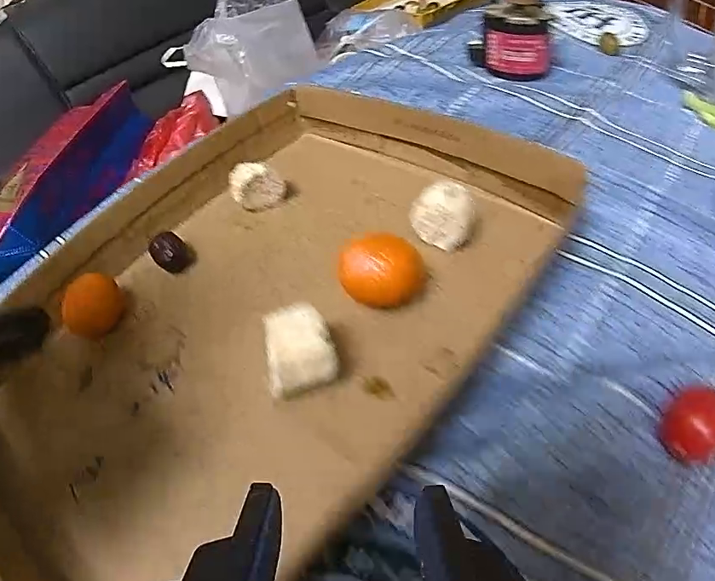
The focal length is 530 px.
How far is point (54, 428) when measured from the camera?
21.2 cm

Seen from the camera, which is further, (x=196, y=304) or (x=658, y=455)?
(x=196, y=304)

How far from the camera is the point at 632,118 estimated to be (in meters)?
0.338

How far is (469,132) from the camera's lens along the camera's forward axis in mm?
270

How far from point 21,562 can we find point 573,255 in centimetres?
28.9

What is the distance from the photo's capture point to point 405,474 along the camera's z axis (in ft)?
0.595

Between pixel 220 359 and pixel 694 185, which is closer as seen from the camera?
pixel 220 359

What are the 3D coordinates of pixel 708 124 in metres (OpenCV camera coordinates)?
(0.274, -0.141, 0.331)

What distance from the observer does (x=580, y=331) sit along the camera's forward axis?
21.8 centimetres

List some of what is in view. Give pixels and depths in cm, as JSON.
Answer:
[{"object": "red tomato", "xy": [697, 423], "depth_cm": 15.8}]

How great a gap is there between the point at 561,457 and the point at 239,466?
0.124m

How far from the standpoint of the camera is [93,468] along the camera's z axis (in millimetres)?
195

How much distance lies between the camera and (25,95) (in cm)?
82.2

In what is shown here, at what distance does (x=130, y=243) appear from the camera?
28.1 centimetres

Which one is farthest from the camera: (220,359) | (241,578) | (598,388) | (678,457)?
(220,359)

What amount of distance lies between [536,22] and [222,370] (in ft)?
1.114

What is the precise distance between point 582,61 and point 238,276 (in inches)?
14.17

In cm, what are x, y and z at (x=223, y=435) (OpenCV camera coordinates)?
(-5.4, 5.8, 20.0)
